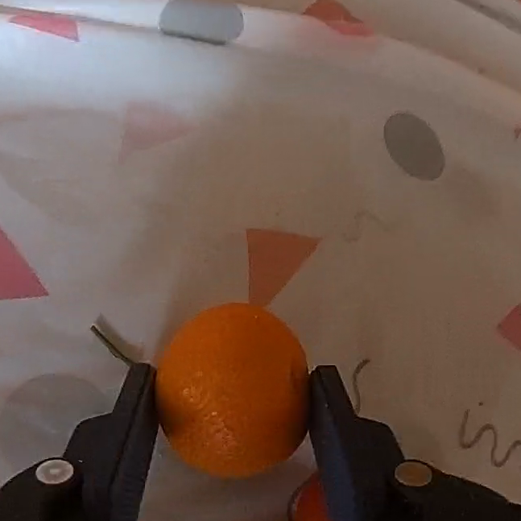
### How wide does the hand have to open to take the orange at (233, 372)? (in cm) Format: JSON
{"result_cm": 3.3}

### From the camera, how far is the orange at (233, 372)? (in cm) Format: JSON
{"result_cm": 9.9}

